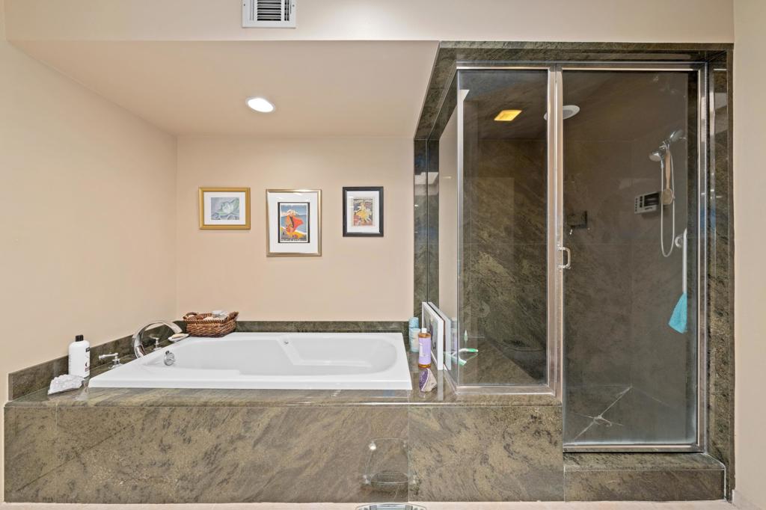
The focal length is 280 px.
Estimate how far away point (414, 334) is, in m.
1.946
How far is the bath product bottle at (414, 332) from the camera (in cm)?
198.0
